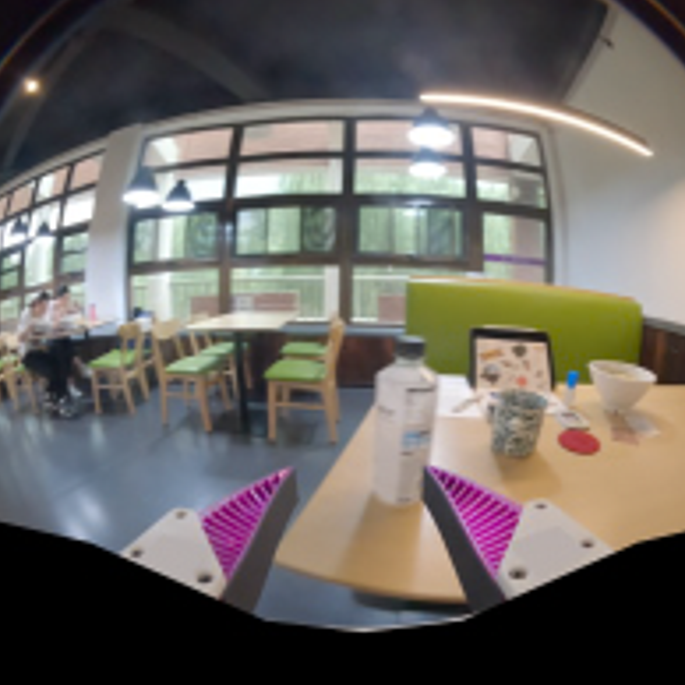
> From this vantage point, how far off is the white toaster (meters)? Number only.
not in view
> Point to a white cup, then give the depth in meters.
x=619, y=393, 0.45 m
> Along the viewing direction, how far away is point x=580, y=195 (meters)? Number only.
1.99
